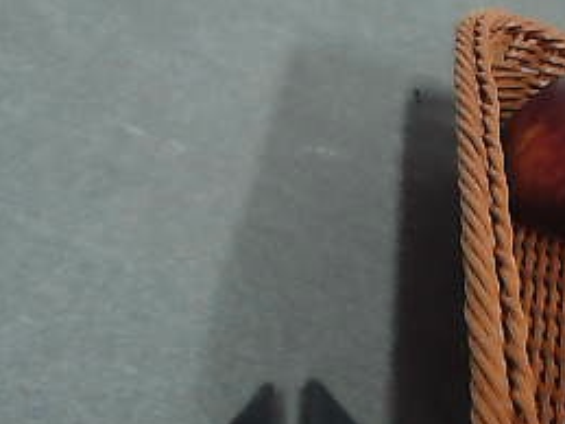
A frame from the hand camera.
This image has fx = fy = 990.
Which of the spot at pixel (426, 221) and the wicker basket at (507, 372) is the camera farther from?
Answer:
the spot at pixel (426, 221)
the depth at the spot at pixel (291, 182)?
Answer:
37.9 centimeters
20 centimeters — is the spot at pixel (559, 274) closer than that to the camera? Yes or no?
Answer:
no
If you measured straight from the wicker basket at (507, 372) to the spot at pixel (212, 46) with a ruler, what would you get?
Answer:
24.7 centimeters
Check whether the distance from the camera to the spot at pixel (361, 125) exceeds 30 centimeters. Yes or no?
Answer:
yes
